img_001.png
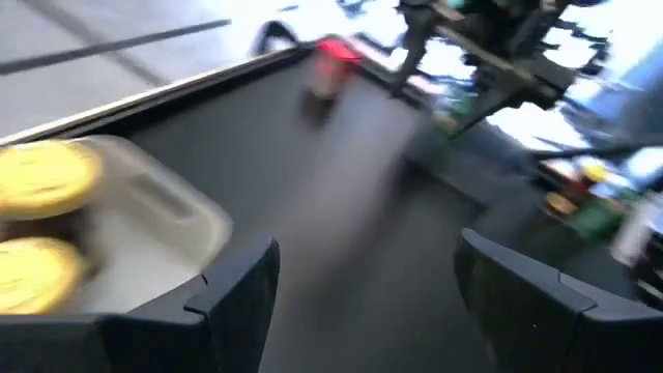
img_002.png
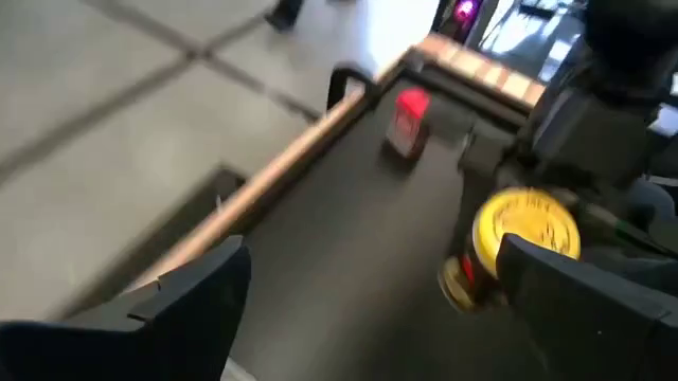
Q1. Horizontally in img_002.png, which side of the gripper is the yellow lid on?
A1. right

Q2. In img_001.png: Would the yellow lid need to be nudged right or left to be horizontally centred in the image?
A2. right

